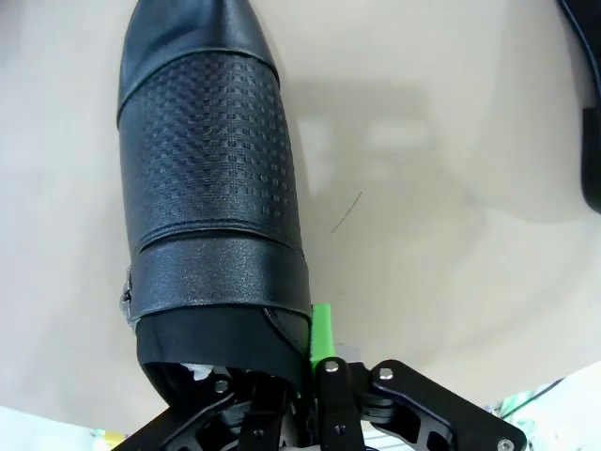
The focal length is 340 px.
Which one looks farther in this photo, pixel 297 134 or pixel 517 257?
pixel 517 257

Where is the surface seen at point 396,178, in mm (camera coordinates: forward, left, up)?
(182, -53, 29)

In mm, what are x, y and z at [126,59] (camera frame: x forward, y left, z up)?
(137, 86, 84)

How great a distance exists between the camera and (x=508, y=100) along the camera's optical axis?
0.546 ft

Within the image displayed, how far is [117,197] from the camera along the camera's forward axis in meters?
0.19

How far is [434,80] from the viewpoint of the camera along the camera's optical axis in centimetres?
16.5

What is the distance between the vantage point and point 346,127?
17.4cm

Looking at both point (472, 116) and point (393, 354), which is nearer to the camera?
point (472, 116)

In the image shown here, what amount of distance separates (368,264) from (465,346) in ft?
0.34

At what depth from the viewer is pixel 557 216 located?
0.614ft

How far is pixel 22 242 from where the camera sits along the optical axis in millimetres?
195

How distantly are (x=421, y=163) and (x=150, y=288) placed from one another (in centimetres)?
15.0

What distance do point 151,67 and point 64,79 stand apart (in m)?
0.10

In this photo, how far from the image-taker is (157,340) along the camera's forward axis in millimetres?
100

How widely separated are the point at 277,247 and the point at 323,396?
52mm

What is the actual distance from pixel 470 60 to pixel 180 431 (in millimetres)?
217

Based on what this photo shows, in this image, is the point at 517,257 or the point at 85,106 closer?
the point at 85,106

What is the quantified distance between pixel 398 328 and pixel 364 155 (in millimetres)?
113

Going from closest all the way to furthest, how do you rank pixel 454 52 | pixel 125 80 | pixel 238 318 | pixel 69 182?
pixel 238 318 < pixel 125 80 < pixel 454 52 < pixel 69 182

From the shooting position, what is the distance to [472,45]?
15.8 centimetres

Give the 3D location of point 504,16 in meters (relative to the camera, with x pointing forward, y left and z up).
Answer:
(0.150, -0.123, 0.130)

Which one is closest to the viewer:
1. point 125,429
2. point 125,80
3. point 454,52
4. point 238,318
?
point 238,318

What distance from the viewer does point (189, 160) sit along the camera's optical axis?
0.11 m
